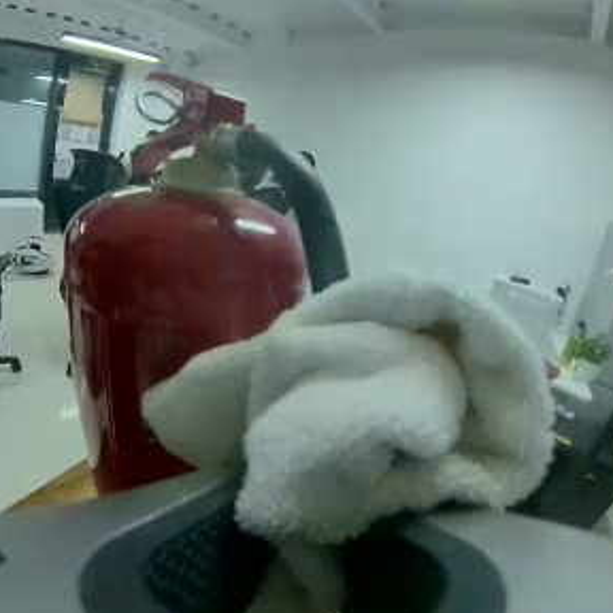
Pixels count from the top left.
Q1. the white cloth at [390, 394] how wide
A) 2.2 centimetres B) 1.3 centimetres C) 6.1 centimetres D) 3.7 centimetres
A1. C)

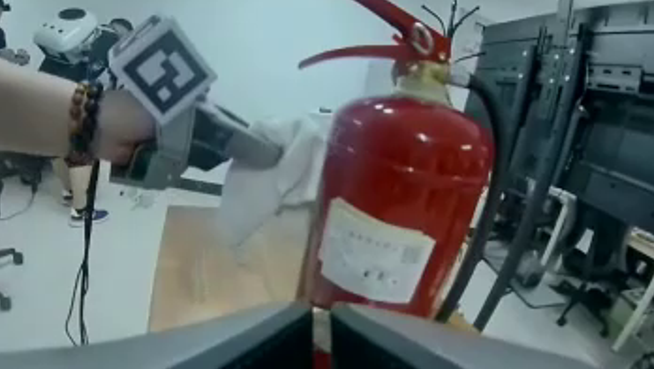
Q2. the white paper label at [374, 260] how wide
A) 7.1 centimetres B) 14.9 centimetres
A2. A)

